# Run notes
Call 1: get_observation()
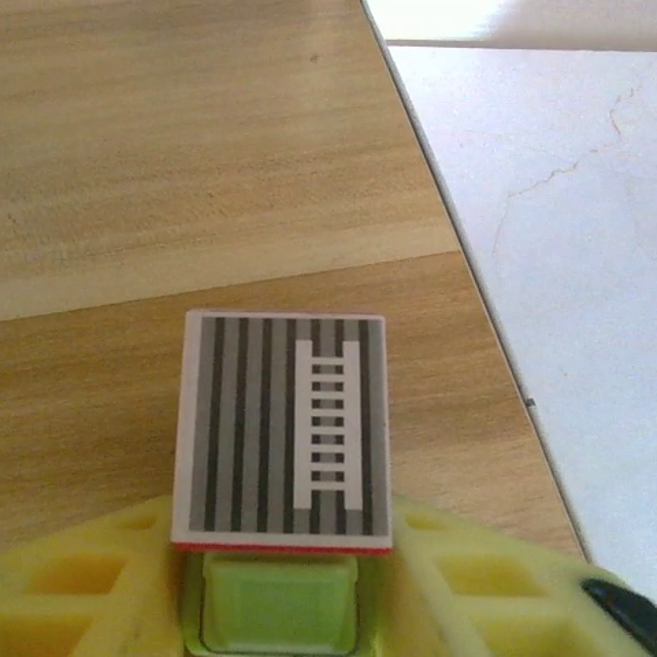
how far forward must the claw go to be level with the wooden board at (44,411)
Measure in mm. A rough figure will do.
13 mm
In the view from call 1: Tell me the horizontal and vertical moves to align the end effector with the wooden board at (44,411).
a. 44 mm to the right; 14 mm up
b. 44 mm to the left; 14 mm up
b. 44 mm to the left; 14 mm up
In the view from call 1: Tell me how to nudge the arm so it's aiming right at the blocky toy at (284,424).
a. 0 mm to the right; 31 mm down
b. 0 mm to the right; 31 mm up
b. 0 mm to the right; 31 mm up
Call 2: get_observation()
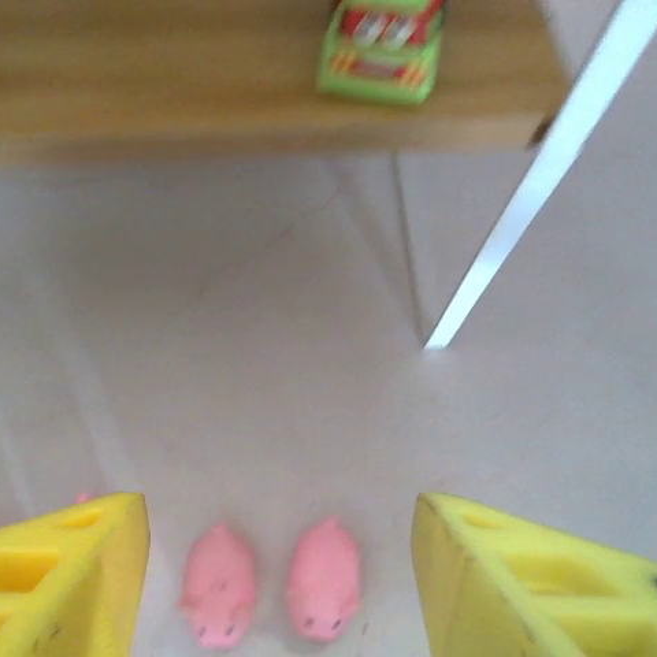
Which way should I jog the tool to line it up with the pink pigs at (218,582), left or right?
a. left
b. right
a. left
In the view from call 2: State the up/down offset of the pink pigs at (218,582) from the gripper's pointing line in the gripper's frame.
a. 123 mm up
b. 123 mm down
b. 123 mm down
